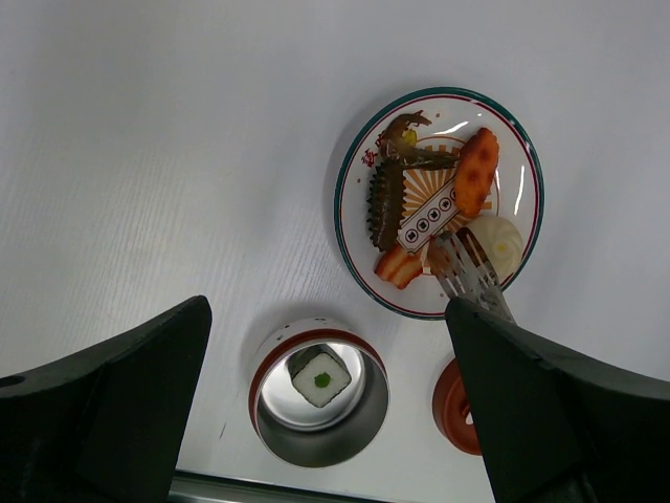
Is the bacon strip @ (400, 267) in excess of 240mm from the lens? Yes.
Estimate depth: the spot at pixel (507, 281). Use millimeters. 380mm from the camera.
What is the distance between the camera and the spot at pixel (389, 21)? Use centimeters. Approximately 33.5cm.
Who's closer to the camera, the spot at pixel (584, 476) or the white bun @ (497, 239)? The spot at pixel (584, 476) is nearer.
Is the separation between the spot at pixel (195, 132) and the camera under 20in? Yes.
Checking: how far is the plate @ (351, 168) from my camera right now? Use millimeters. 334mm from the camera.
